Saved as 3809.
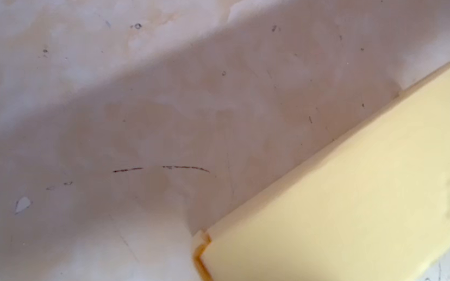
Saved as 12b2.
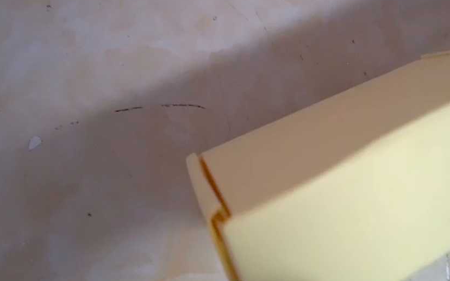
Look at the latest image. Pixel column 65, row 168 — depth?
The estimated depth of pixel column 65, row 168 from the camera is 21 centimeters.

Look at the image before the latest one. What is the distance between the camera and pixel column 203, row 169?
The estimated depth of pixel column 203, row 169 from the camera is 21 centimeters.

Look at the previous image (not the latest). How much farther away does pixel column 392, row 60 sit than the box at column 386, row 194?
Subtracting the depth of the box at column 386, row 194 from that of pixel column 392, row 60 gives 12 centimeters.

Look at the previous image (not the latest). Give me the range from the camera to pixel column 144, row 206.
The image puts pixel column 144, row 206 at a depth of 20 centimeters.

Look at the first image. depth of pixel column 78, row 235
The estimated depth of pixel column 78, row 235 from the camera is 20 centimeters.

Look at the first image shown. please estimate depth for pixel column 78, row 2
The z-distance from the camera to pixel column 78, row 2 is 21 centimeters.

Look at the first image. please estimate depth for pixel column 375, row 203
The range from the camera to pixel column 375, row 203 is 10 centimeters.

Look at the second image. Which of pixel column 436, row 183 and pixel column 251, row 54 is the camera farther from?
Between pixel column 436, row 183 and pixel column 251, row 54, the greater distance from the camera belongs to pixel column 251, row 54.

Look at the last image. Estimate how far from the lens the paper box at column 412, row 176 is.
The camera's distance to the paper box at column 412, row 176 comes out to 10 centimeters.

